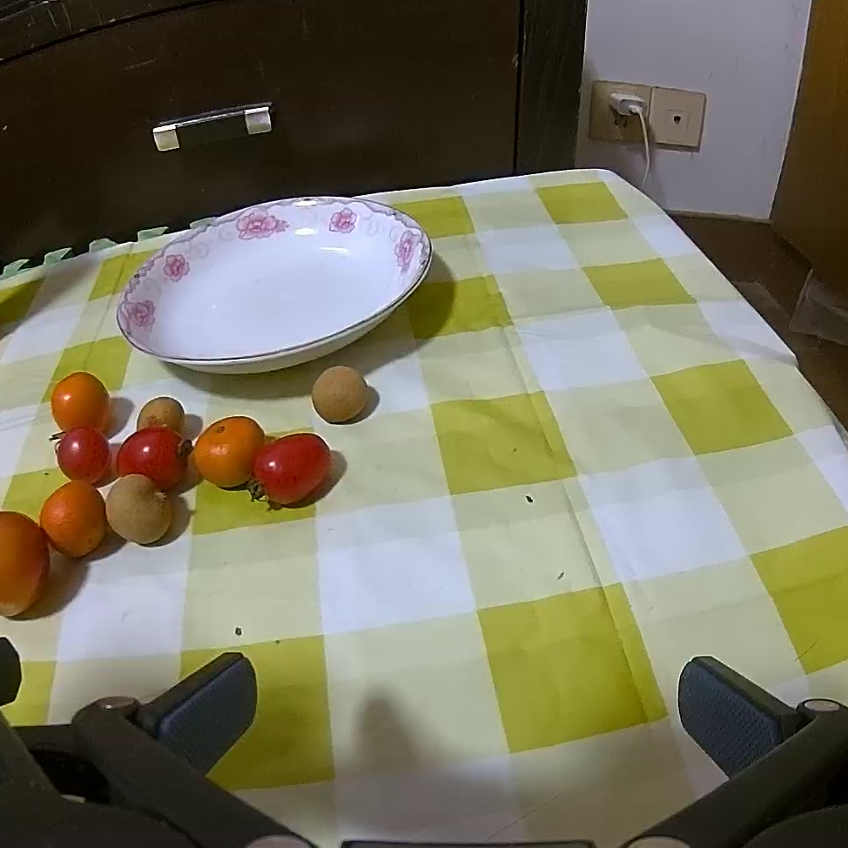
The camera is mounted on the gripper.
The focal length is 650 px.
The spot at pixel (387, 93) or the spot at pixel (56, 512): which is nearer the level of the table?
The spot at pixel (56, 512)
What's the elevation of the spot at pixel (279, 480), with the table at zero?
About 0.6 inches
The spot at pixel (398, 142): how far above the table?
About 1.8 inches
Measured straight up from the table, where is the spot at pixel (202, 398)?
About 0.0 inches
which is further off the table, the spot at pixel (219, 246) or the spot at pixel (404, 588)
The spot at pixel (219, 246)
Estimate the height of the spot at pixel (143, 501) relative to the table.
About 0.9 inches
